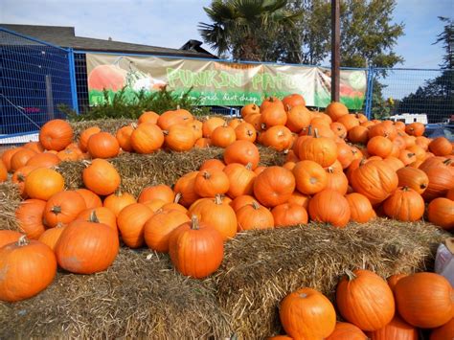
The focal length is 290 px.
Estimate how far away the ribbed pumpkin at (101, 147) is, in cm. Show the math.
Edge pixels: (86, 146), (120, 146)
Actual size ≈ 33.5 cm
Size in the image = 120 − 86 = 34 px
Depth = focal length × actual size ÷ size in the image = 290 × 33.5 ÷ 34 = 285.7 cm
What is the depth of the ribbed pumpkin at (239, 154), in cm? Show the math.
Edge pixels: (223, 154), (260, 154)
Actual size ≈ 36.0 cm
Size in the image = 260 − 223 = 37 px
Depth = focal length × actual size ÷ size in the image = 290 × 36.0 ÷ 37 = 282.2 cm
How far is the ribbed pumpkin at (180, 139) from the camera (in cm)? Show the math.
Edge pixels: (164, 138), (196, 138)
Actual size ≈ 33.2 cm
Size in the image = 196 − 164 = 32 px
Depth = focal length × actual size ÷ size in the image = 290 × 33.2 ÷ 32 = 300.9 cm
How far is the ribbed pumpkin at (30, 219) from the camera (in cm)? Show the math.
Edge pixels: (30, 199), (30, 238)
Actual size ≈ 31.1 cm
Size in the image = 238 − 199 = 39 px
Depth = focal length × actual size ÷ size in the image = 290 × 31.1 ÷ 39 = 231.3 cm
